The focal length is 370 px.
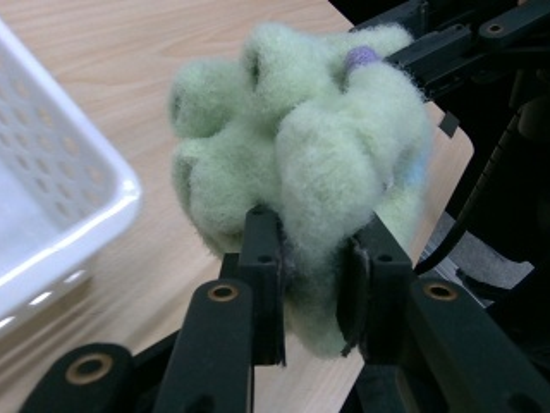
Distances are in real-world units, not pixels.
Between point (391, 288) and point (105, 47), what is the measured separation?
0.898 feet

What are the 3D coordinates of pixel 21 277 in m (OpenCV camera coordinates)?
(-0.068, 0.019, 0.100)

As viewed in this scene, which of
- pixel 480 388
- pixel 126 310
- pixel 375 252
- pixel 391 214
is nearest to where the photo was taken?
pixel 480 388

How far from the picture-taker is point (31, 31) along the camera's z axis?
9.52 inches

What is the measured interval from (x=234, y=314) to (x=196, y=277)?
156mm

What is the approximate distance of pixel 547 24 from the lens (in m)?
0.13

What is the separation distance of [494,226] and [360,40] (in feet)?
4.37

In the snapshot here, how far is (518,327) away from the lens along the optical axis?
411mm

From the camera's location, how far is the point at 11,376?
6.01 inches

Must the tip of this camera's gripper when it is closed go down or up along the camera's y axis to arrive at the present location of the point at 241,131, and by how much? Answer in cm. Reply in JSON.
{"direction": "up", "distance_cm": 2.6}

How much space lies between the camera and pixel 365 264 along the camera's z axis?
68 millimetres

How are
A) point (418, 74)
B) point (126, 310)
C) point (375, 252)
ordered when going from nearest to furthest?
point (375, 252) → point (418, 74) → point (126, 310)

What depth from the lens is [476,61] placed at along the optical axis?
136mm

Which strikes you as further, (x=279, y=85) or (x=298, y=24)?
(x=298, y=24)

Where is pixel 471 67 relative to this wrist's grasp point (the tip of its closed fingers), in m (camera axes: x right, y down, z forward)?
(0.063, -0.059, 0.024)

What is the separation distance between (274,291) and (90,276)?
5.73 inches

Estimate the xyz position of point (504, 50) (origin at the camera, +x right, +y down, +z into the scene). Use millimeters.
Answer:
(81, -55, 130)

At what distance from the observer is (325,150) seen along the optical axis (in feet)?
0.23

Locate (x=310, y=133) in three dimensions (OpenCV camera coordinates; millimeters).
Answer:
(7, -14, 74)

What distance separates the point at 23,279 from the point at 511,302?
1.540 feet

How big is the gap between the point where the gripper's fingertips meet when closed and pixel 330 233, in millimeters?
39

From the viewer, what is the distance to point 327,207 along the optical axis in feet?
0.23

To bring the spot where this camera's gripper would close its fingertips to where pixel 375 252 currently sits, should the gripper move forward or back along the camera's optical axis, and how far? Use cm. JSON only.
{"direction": "back", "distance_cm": 4.5}

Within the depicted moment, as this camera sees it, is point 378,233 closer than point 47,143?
Yes

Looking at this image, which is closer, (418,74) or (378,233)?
(378,233)

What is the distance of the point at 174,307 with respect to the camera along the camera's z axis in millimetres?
196

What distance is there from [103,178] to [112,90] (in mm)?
141
